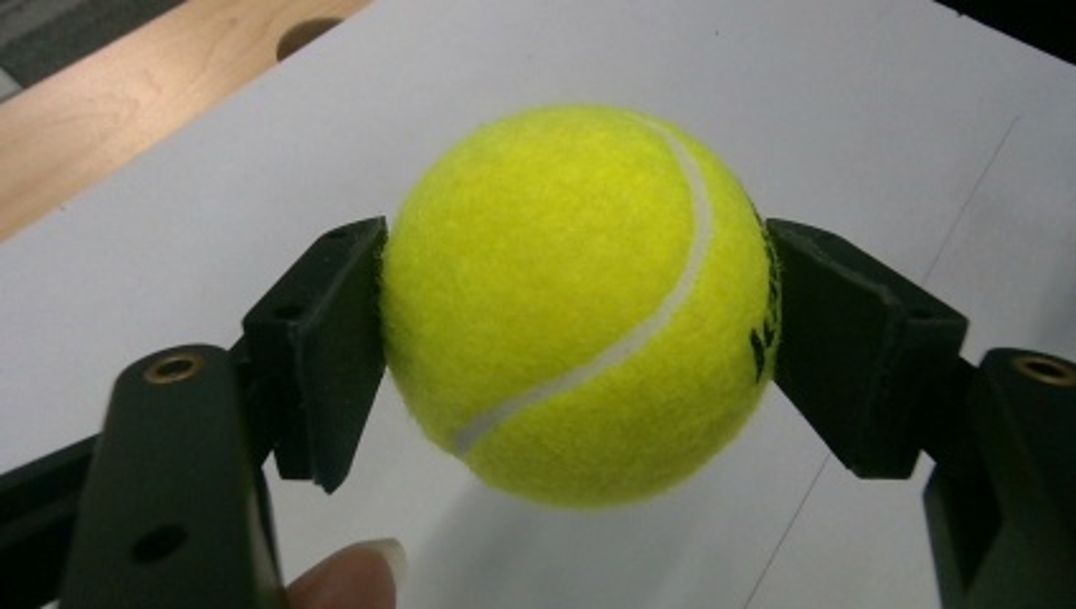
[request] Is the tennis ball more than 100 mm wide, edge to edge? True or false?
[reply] False.
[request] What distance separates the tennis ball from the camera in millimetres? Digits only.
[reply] 79
